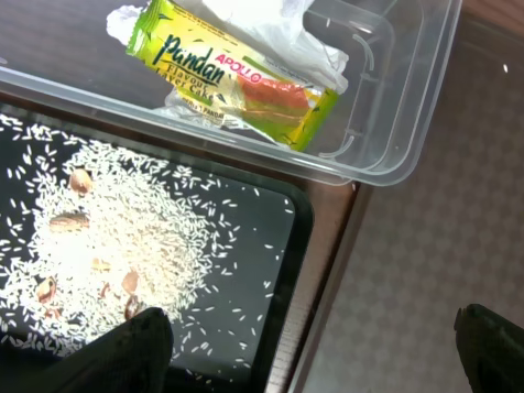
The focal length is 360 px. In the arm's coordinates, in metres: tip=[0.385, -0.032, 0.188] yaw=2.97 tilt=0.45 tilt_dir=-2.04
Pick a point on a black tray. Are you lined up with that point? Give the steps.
Black tray: pixel (277, 227)
Spot straight below the gripper: (275, 234)
Gap right in the image ≈ 0.002 m
Gap up in the image ≈ 0.005 m
Image right, in the arm's axes = (cos(yaw), sin(yaw)) = (cos(2.97), sin(2.97)) = (-0.985, 0.171)
Image up, in the arm's axes = (-sin(yaw), cos(yaw)) = (-0.171, -0.985)
Move = gap right × image right + gap up × image up = 0.002 × (-0.985, 0.171) + 0.005 × (-0.171, -0.985) = (-0.003, -0.005) m
Target = tip + move = (0.385, -0.032) + (-0.003, -0.005) = (0.382, -0.037) m
Distance to move = √((-0.003)² + (-0.005)²) = 0.006 m
Lined up (within 0.02 m)? 0.006 < 0.02, so yes
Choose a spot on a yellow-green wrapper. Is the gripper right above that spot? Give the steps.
Yellow-green wrapper: pixel (231, 83)
Spot straight below the gripper: (275, 234)
Gap right in the image ≈ -0.033 m
Gap up in the image ≈ 0.109 m
Image right, in the arm's axes = (cos(yaw), sin(yaw)) = (cos(2.97), sin(2.97)) = (-0.985, 0.171)
Image up, in the arm's axes = (-sin(yaw), cos(yaw)) = (-0.171, -0.985)
Move = gap right × image right + gap up × image up = -0.033 × (-0.985, 0.171) + 0.109 × (-0.171, -0.985) = (0.014, -0.113) m
Target = tip + move = (0.385, -0.032) + (0.014, -0.113) = (0.399, -0.145) m
Distance to move = √(0.014² + (-0.113)²) = 0.114 m
Lined up (within 0.02 m)? 0.114 ≥ 0.02, so no
